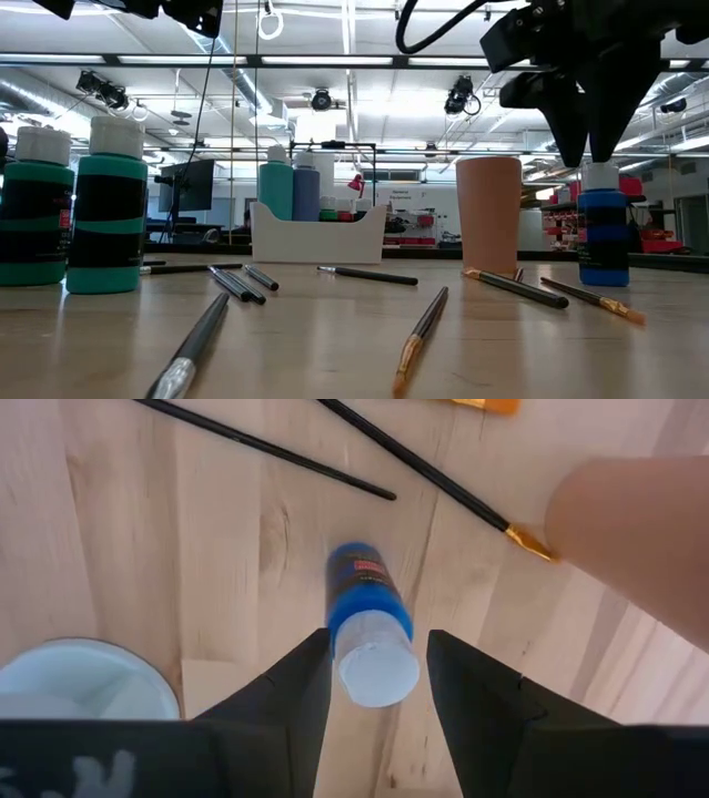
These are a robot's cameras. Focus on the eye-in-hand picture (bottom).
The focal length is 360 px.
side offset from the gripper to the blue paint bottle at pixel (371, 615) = Left by 0.004 metres
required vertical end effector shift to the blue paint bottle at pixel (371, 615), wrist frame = Up by 0.011 metres
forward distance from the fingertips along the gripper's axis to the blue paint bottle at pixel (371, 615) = 0.009 metres
